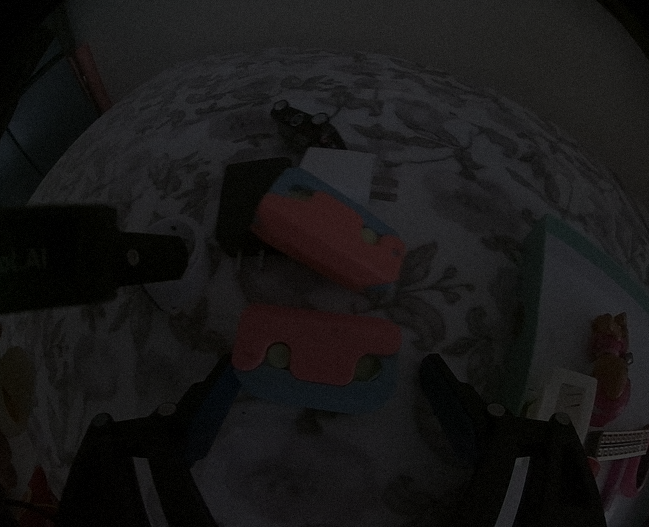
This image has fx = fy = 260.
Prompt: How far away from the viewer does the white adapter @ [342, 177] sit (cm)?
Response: About 13.6 centimeters

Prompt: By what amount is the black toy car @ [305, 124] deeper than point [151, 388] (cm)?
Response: About 5.2 centimeters

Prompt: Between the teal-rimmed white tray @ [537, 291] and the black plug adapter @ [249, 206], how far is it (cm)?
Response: About 15.2 centimeters

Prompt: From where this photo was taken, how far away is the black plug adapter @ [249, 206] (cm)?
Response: About 12.9 centimeters

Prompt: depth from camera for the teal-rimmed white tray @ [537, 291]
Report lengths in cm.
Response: About 9.5 centimeters

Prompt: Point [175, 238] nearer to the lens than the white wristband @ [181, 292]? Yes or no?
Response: Yes

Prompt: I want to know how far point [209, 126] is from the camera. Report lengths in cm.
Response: About 21.2 centimeters

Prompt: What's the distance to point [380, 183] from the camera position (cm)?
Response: About 15.0 centimeters

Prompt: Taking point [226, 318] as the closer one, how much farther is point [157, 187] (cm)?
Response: About 6.0 centimeters

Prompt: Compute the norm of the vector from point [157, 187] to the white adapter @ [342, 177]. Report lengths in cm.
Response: About 16.7 centimeters

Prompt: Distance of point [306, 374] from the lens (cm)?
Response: About 9.4 centimeters

